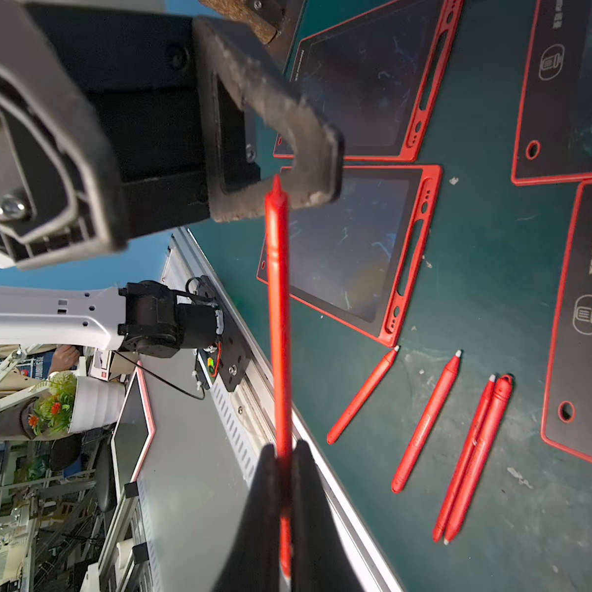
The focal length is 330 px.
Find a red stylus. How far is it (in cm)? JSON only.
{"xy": [440, 393], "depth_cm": 24.3}
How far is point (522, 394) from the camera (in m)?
0.208
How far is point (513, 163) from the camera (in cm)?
22.7
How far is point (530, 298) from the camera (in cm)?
21.0
